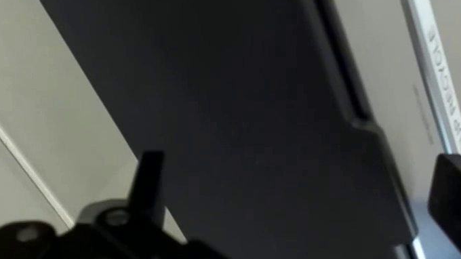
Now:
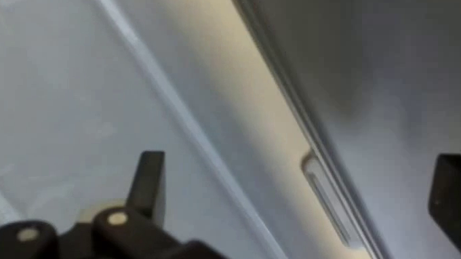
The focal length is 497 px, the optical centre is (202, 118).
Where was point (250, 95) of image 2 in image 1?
out of view
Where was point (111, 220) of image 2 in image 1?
on the gripper
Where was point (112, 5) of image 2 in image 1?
out of view
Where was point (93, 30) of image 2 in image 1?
out of view
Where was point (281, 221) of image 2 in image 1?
out of view
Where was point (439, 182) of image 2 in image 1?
on the gripper
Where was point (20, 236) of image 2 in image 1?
on the gripper
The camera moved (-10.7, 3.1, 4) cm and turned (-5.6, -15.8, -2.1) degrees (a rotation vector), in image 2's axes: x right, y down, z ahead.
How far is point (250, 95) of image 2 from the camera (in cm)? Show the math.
In image 1: out of view, so can't triangulate
Estimated depth ≈ 30.5 cm
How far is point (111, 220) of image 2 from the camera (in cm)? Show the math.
In image 1: it moves with the camera, so can't triangulate
Estimated depth ≈ 11.3 cm
